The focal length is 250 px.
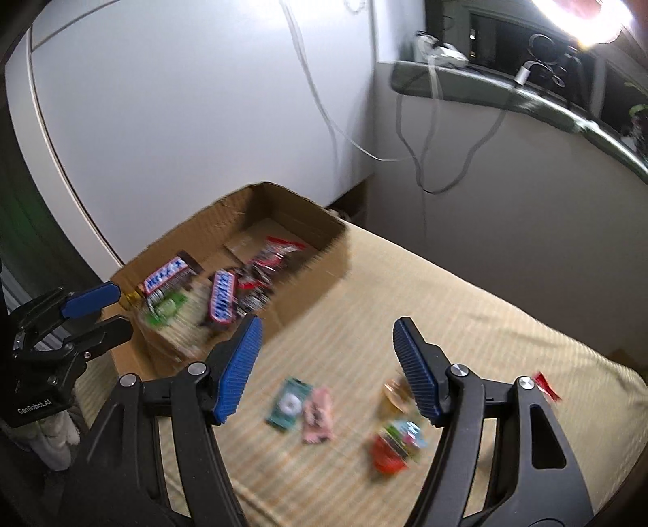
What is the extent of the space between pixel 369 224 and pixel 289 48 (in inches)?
23.44

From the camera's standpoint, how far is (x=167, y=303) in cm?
21.2

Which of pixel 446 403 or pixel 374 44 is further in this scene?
pixel 374 44

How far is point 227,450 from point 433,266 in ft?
0.94

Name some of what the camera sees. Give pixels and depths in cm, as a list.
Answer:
- striped mat (466, 304): 23.2 cm
- green packet (288, 403): 18.2 cm
- cardboard box (324, 260): 22.1 cm
- pink packet (318, 414): 17.7 cm

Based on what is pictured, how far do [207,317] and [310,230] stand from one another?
159mm

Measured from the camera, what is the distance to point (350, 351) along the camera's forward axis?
8.52 inches

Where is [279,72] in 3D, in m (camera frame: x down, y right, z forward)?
(-0.299, -0.075, 0.324)

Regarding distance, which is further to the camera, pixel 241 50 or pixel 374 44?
pixel 374 44

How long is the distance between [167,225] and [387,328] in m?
0.33

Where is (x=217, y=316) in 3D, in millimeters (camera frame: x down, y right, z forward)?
(52, -91, 193)

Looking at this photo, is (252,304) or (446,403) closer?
(446,403)

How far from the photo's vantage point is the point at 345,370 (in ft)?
0.67

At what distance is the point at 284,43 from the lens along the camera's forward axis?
11.54 inches

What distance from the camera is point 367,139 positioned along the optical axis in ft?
1.90

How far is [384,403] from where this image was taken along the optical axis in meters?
0.18

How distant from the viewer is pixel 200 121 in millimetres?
280

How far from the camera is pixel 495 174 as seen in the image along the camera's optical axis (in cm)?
42.0
